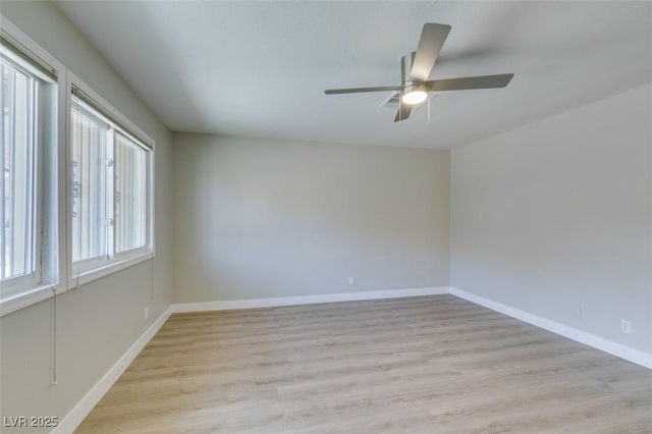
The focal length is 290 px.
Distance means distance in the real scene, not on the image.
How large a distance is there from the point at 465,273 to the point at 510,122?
2290 mm

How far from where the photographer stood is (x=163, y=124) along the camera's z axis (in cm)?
343

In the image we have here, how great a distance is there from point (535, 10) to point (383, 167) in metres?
3.03

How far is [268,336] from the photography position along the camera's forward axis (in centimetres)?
305

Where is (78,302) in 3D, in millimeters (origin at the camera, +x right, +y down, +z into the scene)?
(-1479, 509, 1739)

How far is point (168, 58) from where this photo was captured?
2.03 metres

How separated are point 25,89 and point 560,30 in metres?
2.91

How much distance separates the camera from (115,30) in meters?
1.72

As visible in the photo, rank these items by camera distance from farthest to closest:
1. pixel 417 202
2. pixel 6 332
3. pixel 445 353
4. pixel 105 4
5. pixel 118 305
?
pixel 417 202 > pixel 445 353 > pixel 118 305 > pixel 105 4 > pixel 6 332

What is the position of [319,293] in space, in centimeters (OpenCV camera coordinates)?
(-10, 113, 426)

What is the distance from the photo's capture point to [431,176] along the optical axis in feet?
15.6

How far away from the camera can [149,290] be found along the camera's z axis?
2934 mm

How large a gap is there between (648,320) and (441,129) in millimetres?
2656

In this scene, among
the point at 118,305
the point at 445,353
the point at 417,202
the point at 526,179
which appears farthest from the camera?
the point at 417,202

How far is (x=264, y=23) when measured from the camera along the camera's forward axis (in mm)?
1667

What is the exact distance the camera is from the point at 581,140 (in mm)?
2938

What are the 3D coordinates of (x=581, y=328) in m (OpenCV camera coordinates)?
(2.58, 1.13, 2.94)

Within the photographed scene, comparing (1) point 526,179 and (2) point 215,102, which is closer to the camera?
(2) point 215,102

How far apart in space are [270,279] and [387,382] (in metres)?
2.30

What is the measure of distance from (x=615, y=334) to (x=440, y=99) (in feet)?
8.86

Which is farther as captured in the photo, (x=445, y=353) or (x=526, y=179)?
(x=526, y=179)

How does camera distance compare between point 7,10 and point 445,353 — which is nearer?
point 7,10

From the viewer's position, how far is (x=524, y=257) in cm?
356
